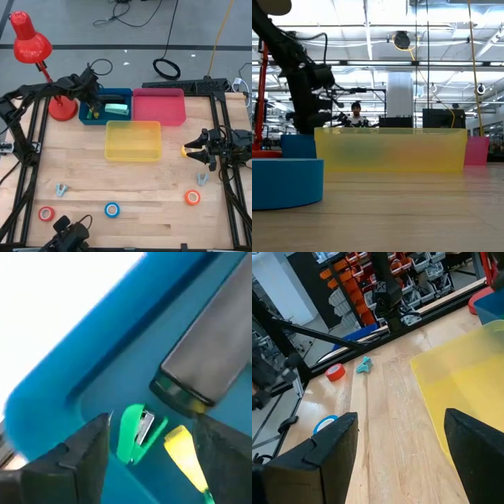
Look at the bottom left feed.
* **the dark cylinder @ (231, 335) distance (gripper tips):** 5 centimetres
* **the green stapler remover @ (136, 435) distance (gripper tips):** 3 centimetres
